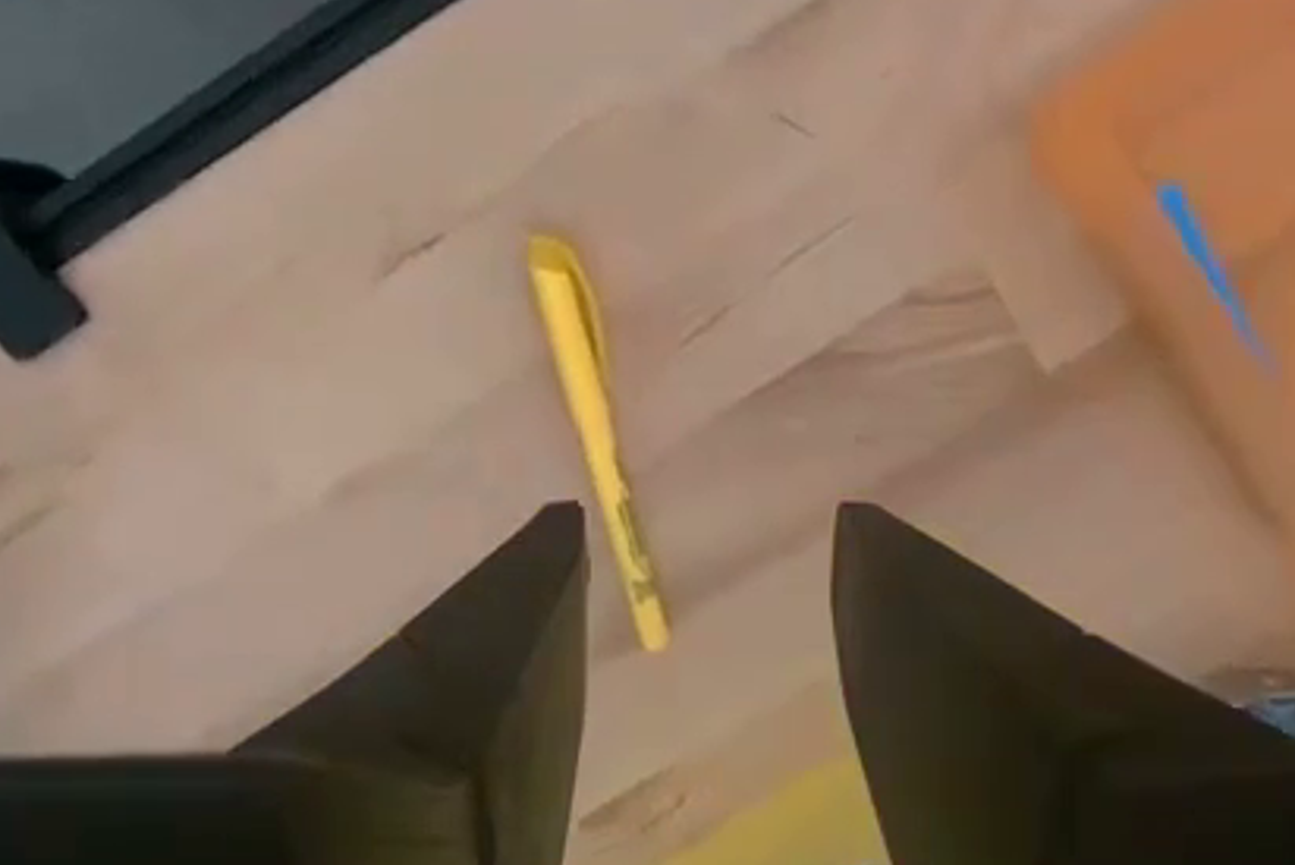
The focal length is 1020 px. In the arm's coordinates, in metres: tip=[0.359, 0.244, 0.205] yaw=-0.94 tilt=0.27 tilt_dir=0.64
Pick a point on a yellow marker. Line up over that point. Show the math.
Yellow marker: at (601, 441)
Going straight down, the gripper lands at: (654, 373)
Error right in the picture ≈ -0.017 m
Error up in the picture ≈ -0.021 m
Picture right, in the arm's axes = (cos(yaw), sin(yaw)) = (cos(-0.94), sin(-0.94)) = (0.590, -0.808)
Picture up, in the arm's axes = (-sin(yaw), cos(yaw)) = (0.808, 0.590)
Move = error right × picture right + error up × picture up = -0.017 × (0.590, -0.808) + (-0.021) × (0.808, 0.590) = (-0.027, 0.001) m
Target = tip + move = (0.359, 0.244) + (-0.027, 0.001) = (0.332, 0.245) m
Length of the move = √((-0.027)² + 0.001²) = 0.027 m
Lined up to begin with (within 0.02 m)? 0.027 ≥ 0.02, so no
